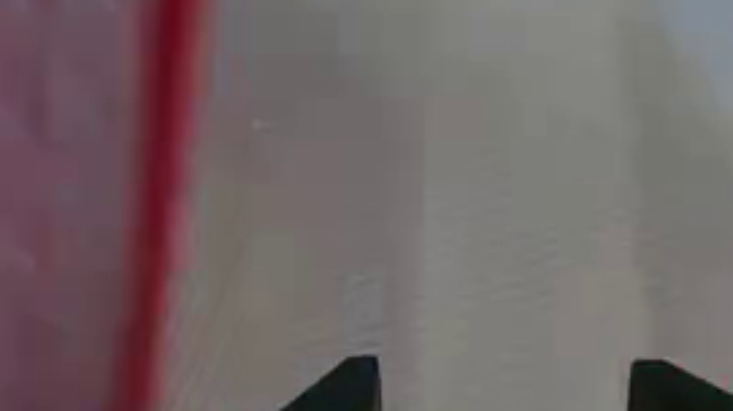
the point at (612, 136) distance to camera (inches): 8.5
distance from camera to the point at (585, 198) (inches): 8.1
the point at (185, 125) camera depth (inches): 9.3
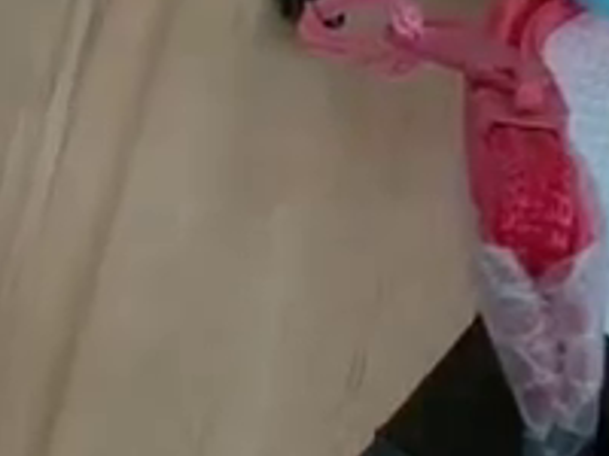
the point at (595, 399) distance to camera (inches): 3.2
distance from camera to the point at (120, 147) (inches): 6.9
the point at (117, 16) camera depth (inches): 7.0
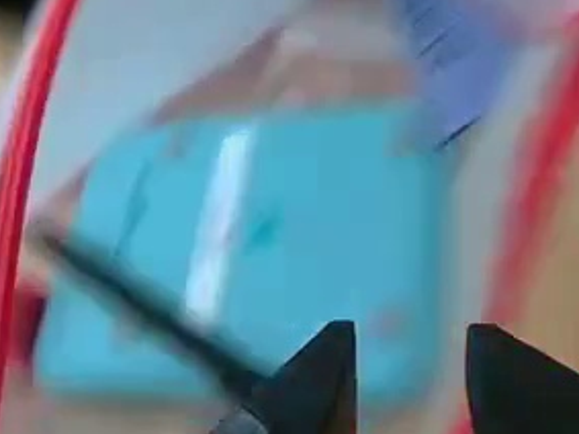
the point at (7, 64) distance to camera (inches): 14.4
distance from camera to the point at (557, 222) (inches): 9.4
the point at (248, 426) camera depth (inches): 2.7
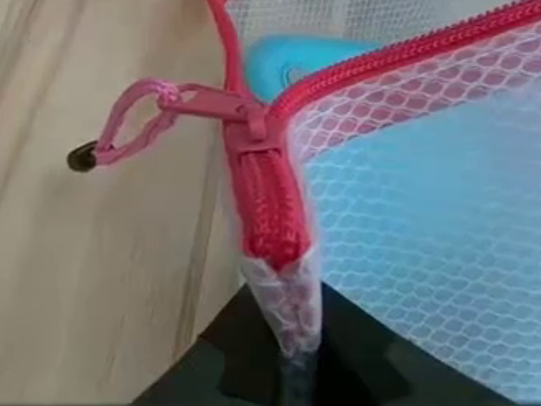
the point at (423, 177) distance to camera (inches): 4.4
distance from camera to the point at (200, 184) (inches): 8.0
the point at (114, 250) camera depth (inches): 7.2
